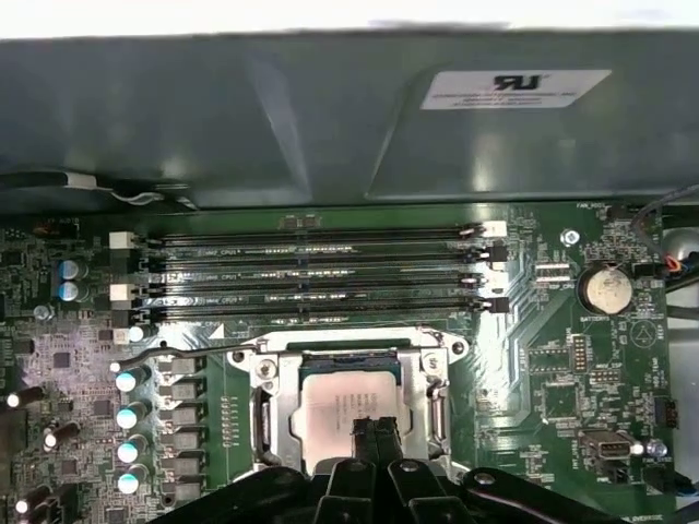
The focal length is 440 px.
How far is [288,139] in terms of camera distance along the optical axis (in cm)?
10.1

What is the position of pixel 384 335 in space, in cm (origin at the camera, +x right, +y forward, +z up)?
(1.6, 18.5, -2.9)

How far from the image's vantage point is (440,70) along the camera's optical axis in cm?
6.9

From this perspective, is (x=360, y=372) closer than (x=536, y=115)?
No

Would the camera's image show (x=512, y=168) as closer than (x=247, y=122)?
No

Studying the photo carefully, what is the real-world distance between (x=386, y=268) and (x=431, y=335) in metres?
0.035

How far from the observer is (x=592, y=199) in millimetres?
192

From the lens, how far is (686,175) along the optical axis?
6.12 inches

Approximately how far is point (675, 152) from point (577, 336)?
0.092 m

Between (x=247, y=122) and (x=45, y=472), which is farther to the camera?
(x=45, y=472)

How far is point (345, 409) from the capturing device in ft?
0.582

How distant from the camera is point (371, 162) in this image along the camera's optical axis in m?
0.123

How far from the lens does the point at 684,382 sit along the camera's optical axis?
20.6 centimetres

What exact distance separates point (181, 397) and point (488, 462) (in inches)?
5.26

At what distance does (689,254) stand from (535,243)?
8.3cm

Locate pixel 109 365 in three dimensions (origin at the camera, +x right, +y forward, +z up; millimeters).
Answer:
(-101, 183, -42)

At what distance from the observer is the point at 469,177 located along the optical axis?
14.7 cm

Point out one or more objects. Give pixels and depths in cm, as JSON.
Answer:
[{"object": "cpu", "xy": [332, 402], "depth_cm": 17.7}, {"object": "case wall", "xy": [328, 119], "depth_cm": 9.0}, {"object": "coin battery", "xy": [603, 289], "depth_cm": 18.5}]
